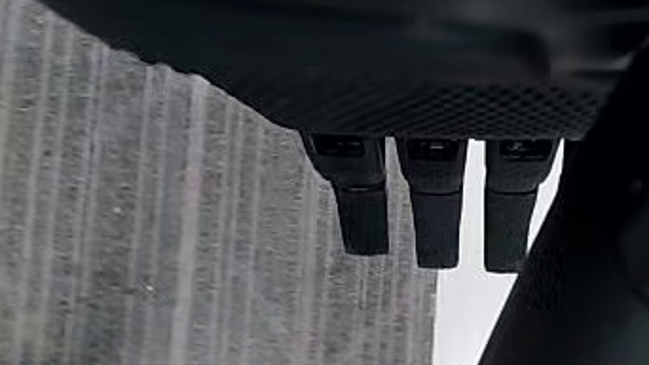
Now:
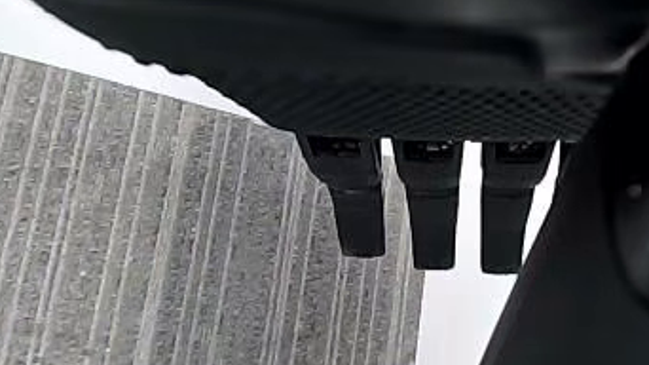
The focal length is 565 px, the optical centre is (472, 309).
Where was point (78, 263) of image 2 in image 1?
[109, 199]
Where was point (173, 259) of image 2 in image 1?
[204, 194]
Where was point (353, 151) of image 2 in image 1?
on the gripper
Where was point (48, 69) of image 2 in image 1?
out of view
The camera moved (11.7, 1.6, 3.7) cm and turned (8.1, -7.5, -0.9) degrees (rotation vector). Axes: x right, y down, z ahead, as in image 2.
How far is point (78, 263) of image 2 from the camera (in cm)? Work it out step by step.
In image 1: (109, 199)
Lens distortion: small
Without the rotation = (109, 199) rotated by (-8.1, 7.5, 0.9) degrees = (212, 280)
Shift in x = 212 - 78 = 134 px
Pixels from centre = 212 - 472 = -260 px
Depth = (focal length * move right - pixels from centre * move ahead) / shift = (565 * 11.7 - (-260) * 3.7) / 134 = (6610.5 - (-962)) / 134 = 7572.5 / 134 = 56.5 cm
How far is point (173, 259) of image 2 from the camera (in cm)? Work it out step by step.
In image 1: (204, 194)
Lens distortion: small
Without the rotation = (204, 194) rotated by (-8.1, 7.5, 0.9) degrees = (295, 276)
Shift in x = 295 - 173 = 122 px
Pixels from centre = 295 - 472 = -177 px
Depth = (focal length * move right - pixels from centre * move ahead) / shift = (565 * 11.7 - (-177) * 3.7) / 122 = (6610.5 - (-654.9)) / 122 = 7265.4 / 122 = 59.6 cm
